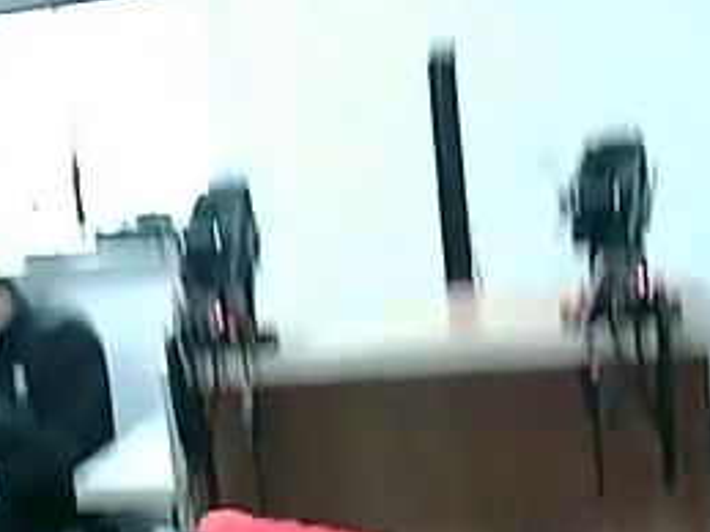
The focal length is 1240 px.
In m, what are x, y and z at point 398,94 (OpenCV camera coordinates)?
(0.091, -0.360, 2.679)

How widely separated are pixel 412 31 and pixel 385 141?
231 mm

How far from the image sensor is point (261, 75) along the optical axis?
2.737 meters

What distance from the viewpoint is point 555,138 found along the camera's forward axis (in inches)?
103.83

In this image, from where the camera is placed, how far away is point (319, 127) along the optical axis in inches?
107.12

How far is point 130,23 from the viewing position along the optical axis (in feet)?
9.991

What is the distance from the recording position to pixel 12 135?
3.151m

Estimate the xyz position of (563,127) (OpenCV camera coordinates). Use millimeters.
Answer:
(425, -282, 2630)

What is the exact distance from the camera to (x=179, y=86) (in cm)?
304.4

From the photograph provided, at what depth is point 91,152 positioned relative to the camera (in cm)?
311.2

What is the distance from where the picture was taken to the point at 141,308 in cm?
310.2

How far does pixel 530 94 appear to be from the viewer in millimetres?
2633

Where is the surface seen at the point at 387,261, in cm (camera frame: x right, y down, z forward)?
(7.1, -0.8, 272.1)
